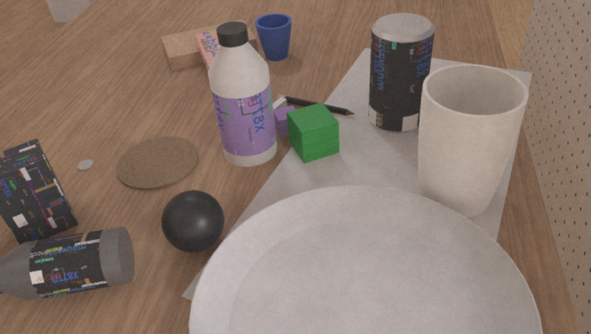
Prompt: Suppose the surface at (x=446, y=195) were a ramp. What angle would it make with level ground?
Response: 84 deg

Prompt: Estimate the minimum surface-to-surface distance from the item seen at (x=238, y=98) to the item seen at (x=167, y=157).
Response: 2.9 cm

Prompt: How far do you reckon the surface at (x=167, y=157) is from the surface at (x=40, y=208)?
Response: 14.7 cm

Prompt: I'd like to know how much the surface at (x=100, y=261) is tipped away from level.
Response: 49 deg

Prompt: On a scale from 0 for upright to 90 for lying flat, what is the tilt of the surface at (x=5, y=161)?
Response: 90 deg

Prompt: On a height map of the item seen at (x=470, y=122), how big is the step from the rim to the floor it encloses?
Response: 11.7 cm

